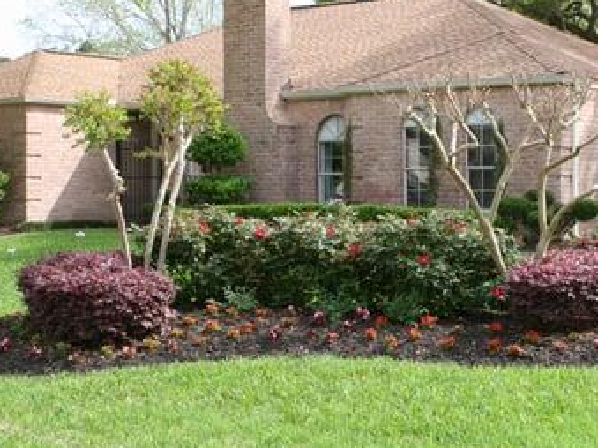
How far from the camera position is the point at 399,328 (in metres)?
8.76

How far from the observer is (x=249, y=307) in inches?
378

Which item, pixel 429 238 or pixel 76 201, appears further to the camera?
pixel 76 201

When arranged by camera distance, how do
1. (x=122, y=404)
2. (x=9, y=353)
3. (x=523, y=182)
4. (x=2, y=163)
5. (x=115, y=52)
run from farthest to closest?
(x=115, y=52), (x=2, y=163), (x=523, y=182), (x=9, y=353), (x=122, y=404)

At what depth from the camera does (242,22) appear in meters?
21.5

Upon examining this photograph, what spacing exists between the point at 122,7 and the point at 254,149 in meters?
29.3

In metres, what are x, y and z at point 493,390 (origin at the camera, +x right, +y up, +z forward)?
(1.26, -1.08, 6.66)

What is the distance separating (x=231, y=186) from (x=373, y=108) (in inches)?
130

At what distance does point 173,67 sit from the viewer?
32.0ft

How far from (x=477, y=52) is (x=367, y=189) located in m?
3.39

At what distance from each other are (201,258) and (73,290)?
1964 millimetres

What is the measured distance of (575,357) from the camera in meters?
7.65

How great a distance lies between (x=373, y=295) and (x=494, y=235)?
1.24 m

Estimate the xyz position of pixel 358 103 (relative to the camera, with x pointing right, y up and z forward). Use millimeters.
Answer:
(1177, 2372, 20042)

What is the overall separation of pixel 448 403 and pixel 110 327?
317 cm

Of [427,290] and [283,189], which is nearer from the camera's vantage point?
[427,290]

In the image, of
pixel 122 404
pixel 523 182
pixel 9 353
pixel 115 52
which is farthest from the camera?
pixel 115 52

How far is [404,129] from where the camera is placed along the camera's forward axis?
19517mm

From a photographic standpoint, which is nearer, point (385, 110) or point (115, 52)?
point (385, 110)

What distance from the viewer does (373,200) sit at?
65.4 feet

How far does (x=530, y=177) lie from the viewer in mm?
18274

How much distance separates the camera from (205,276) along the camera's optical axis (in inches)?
396

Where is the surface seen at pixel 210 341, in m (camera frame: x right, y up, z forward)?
(-0.74, -0.98, 8.57)
